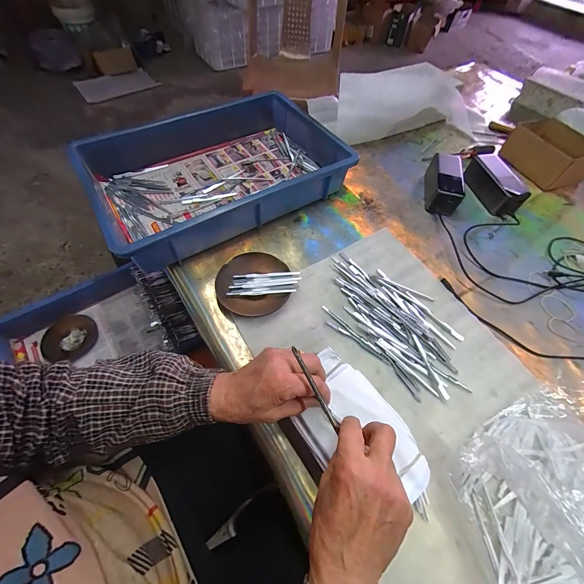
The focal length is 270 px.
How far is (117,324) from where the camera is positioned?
71.0 cm

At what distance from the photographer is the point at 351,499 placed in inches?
7.88

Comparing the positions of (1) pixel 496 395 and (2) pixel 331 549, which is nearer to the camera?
(2) pixel 331 549

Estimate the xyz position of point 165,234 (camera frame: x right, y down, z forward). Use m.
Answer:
(-0.173, -0.079, 0.372)

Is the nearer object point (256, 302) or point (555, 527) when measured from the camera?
point (555, 527)

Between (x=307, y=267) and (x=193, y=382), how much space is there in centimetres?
25.6

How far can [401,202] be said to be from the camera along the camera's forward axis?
560 millimetres

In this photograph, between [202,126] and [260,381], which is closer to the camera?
[260,381]

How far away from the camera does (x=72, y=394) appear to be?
0.266 meters

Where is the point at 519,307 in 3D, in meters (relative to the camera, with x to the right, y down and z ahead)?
(0.368, 0.025, 0.441)

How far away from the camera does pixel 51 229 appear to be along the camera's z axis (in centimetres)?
132.8

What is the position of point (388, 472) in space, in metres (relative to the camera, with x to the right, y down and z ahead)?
(0.075, 0.141, 0.213)

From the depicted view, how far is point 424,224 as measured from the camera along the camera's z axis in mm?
529

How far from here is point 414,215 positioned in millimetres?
541

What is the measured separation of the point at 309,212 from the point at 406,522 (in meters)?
0.462

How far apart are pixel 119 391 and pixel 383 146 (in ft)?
2.391

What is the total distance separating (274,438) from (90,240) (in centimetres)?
132.0

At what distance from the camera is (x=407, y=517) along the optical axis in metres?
0.207

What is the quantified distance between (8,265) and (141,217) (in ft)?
3.988

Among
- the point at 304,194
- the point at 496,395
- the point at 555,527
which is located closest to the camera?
the point at 555,527

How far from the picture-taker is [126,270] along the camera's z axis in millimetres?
705

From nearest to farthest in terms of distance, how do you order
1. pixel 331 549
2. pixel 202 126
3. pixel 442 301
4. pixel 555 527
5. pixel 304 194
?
pixel 331 549 → pixel 555 527 → pixel 442 301 → pixel 304 194 → pixel 202 126

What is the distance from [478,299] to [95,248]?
4.599ft
